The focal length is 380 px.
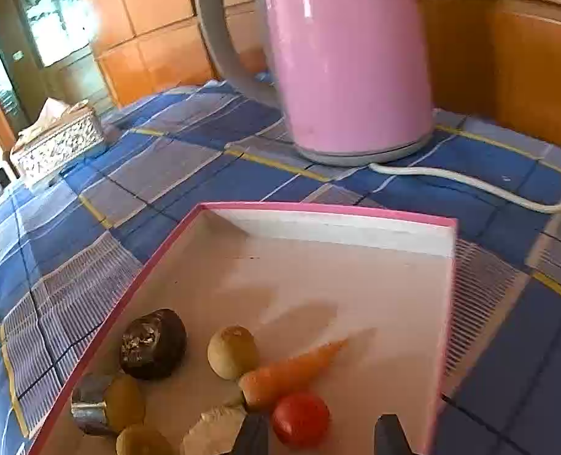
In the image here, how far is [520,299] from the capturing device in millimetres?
185

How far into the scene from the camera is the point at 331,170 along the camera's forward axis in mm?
334

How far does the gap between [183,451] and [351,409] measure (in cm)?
7.9

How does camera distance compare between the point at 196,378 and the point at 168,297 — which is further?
the point at 168,297

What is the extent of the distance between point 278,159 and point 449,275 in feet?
0.778

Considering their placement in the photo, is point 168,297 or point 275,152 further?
point 275,152

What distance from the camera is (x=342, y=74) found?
11.43 inches

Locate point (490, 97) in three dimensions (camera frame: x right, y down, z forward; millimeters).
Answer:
(230, -165, 371)

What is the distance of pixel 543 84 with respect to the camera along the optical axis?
0.310 meters

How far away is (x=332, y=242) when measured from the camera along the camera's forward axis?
0.248 meters

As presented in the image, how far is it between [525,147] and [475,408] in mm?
281

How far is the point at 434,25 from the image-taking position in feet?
1.244

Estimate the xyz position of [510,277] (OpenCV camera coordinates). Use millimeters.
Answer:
(139, 24, 199)

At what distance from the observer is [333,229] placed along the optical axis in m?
0.244

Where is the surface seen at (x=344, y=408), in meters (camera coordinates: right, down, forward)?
(0.029, 0.083, 0.157)

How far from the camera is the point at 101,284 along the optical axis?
0.950 ft

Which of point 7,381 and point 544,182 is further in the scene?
point 544,182

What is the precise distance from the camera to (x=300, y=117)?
1.102 feet

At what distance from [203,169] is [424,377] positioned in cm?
32.3

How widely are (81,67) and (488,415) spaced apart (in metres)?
4.506

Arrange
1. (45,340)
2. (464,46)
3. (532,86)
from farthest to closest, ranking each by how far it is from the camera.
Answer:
(464,46)
(532,86)
(45,340)

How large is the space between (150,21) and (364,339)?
98.0 centimetres

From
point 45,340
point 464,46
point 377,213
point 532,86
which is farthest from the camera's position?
point 464,46
